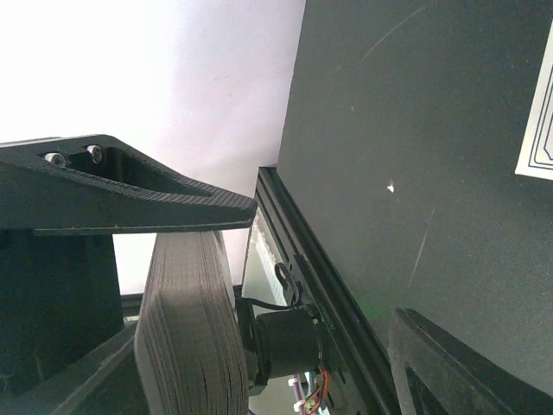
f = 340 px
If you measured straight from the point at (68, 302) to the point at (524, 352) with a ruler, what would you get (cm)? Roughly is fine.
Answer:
20cm
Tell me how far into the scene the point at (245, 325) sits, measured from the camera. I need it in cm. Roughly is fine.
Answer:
32cm
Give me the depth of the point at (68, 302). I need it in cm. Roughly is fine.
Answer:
12cm
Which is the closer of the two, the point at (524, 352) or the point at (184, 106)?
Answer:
the point at (524, 352)
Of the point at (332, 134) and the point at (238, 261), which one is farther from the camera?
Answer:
the point at (238, 261)
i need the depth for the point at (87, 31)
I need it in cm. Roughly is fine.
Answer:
42cm
